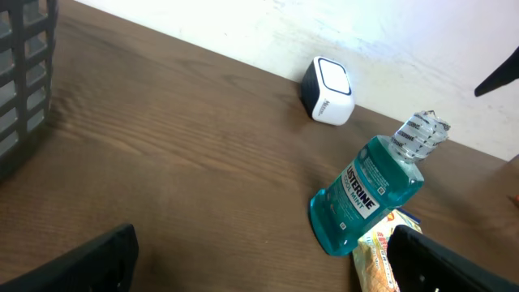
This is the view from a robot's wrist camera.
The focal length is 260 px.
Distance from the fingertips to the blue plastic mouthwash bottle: 18.3 centimetres.
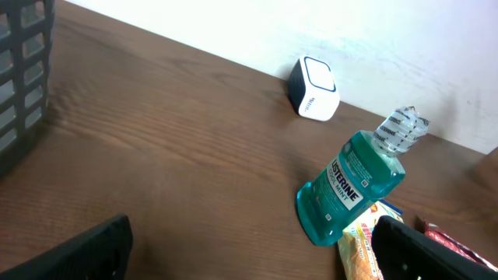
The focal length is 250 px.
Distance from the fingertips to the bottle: 18.3 centimetres.
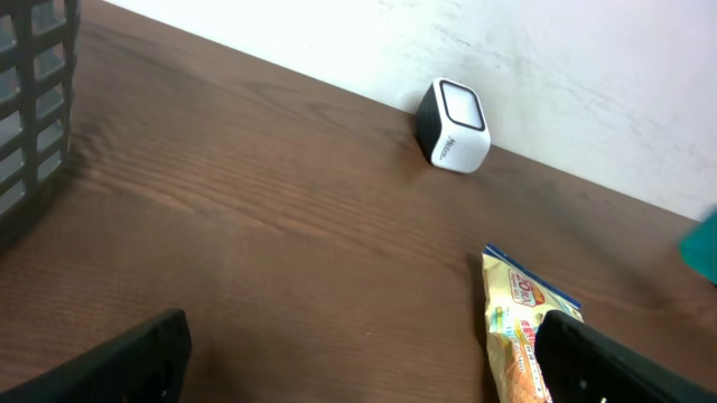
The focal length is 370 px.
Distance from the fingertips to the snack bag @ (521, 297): 27.2 centimetres.
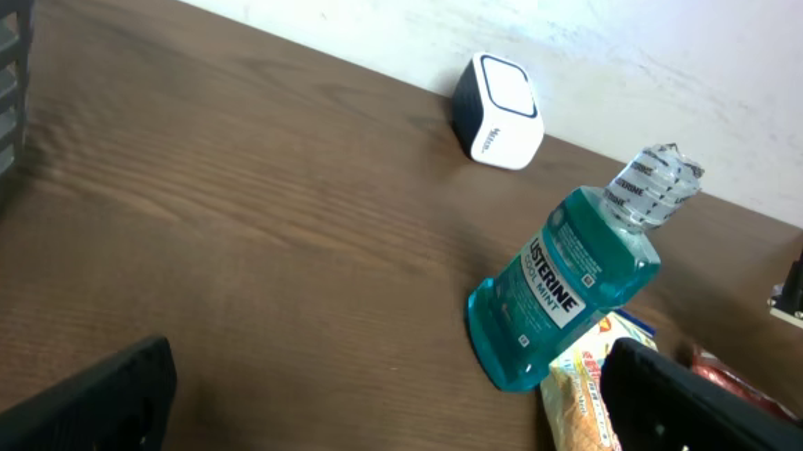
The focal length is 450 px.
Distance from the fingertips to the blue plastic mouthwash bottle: 18.3 centimetres.
